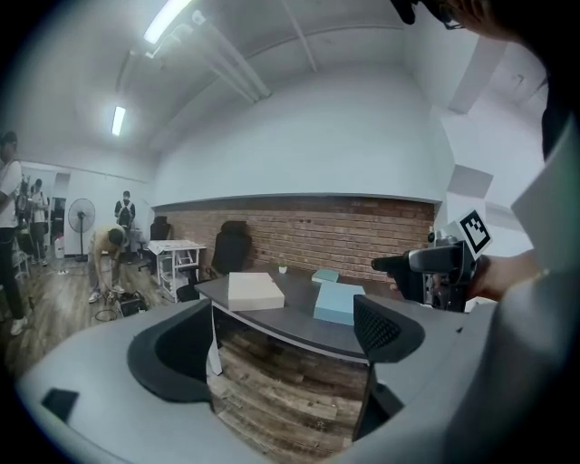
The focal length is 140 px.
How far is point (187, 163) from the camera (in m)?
2.02
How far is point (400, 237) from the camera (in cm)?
92.5
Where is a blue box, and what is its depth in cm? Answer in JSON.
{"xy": [338, 301], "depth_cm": 55.7}
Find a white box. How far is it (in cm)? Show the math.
Pixel: (255, 290)
Edge pixels: (228, 292), (282, 292)
Apparent span = 282 - 228 = 54 px
Real span: about 24.6 cm
Distance = focal length * real span / apparent span = 140 * 24.6 / 54 = 63.8 cm
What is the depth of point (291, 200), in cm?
132.7
